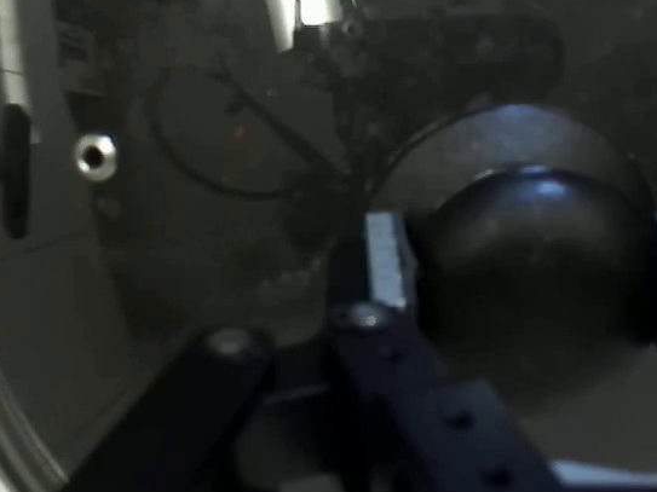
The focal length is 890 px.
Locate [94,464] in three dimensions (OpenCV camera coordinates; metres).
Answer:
(-0.025, 0.023, 0.098)

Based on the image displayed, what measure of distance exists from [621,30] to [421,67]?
46 mm

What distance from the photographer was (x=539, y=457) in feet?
0.302

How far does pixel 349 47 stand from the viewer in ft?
0.643

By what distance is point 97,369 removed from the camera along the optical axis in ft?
0.715

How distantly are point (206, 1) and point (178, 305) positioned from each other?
71 millimetres

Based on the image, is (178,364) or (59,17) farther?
(59,17)

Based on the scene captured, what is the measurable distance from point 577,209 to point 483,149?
0.074ft

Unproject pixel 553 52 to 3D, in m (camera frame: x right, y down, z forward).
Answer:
(0.051, -0.044, 0.196)

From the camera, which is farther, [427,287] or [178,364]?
[427,287]

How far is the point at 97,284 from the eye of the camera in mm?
213

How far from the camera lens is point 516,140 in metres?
0.168

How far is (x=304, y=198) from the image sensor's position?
20.5 cm

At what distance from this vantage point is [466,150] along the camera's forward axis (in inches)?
6.64

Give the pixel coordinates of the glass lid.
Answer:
[480,52]

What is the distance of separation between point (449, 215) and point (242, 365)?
60mm

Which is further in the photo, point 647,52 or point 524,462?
point 647,52

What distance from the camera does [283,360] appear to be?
12.2 cm
